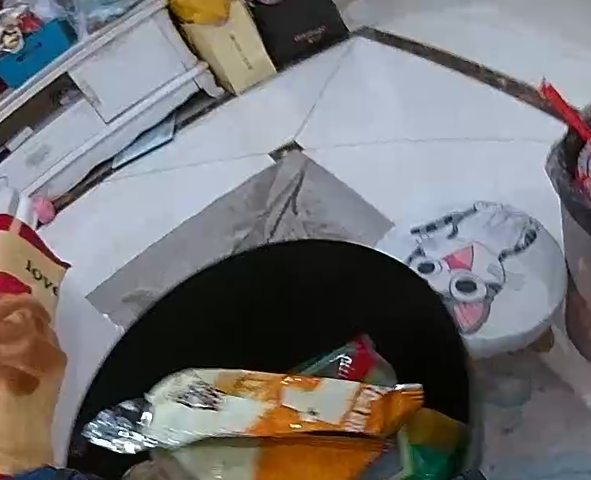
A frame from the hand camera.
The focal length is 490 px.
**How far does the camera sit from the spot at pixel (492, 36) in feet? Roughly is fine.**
5

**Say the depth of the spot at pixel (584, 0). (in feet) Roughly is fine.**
5

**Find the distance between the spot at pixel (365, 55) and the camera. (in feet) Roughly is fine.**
5

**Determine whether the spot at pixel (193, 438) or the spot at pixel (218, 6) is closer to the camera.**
spot at pixel (193, 438)

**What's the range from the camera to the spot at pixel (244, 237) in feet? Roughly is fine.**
4

